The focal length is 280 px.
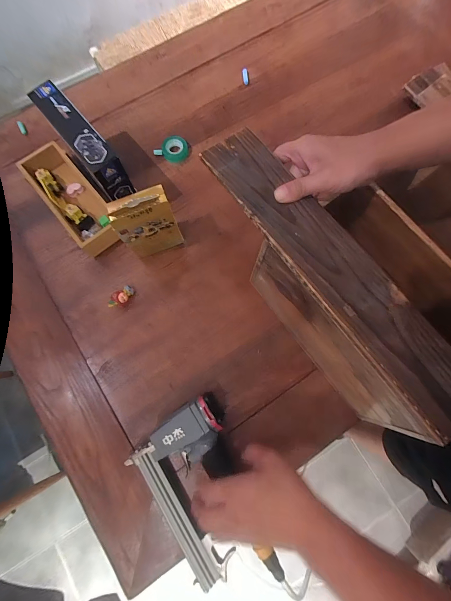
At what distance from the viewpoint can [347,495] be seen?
1118 mm

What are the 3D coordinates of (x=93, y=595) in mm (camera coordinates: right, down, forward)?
(-479, 1072, 1006)

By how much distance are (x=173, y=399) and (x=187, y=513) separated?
165 millimetres

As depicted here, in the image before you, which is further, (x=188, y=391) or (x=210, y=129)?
(x=210, y=129)

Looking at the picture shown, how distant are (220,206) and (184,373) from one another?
0.327 metres

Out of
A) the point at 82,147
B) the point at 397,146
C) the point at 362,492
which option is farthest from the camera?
the point at 362,492

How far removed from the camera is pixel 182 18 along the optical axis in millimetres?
1061

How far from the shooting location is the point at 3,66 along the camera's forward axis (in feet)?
3.198

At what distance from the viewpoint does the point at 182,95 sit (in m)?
0.621

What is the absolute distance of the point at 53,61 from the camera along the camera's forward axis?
3.369 feet

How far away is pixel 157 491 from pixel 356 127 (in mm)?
804

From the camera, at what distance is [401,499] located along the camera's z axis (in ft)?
3.629

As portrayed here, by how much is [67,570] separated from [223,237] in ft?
4.547

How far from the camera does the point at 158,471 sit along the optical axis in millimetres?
426

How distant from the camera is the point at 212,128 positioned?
0.599 meters

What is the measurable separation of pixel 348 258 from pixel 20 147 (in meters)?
0.692

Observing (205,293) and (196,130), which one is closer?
(205,293)

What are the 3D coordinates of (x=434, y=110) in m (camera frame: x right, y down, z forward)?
(0.216, -0.197, 0.286)

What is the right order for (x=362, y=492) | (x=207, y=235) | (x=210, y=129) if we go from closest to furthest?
(x=207, y=235)
(x=210, y=129)
(x=362, y=492)

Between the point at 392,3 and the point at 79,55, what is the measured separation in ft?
3.434

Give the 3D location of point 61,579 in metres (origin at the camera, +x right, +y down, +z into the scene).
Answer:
(-0.616, 1.050, 1.042)

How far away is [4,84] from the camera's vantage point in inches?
39.89

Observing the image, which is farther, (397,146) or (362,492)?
(362,492)
